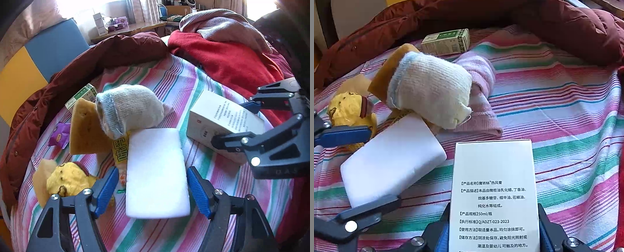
how far the point at (588, 243) from the white printed carton near (494, 212)
[millimetres] A rough figure will do.
80 mm

Q: distance between the point at (595, 142) and the point at (513, 85) (millimetres)? A rough figure will do.
116 mm

Which one is closer up, the white printed carton near (494, 212) or the point at (388, 174)?
the white printed carton near (494, 212)

How much farther from the camera is the point at (526, 69) than the point at (588, 243) (millimetres)? A rough figure will do.
141 mm

If I'm looking through this camera, how far away is the point at (357, 130) (millimetres)? A rough figure will do.
149 mm

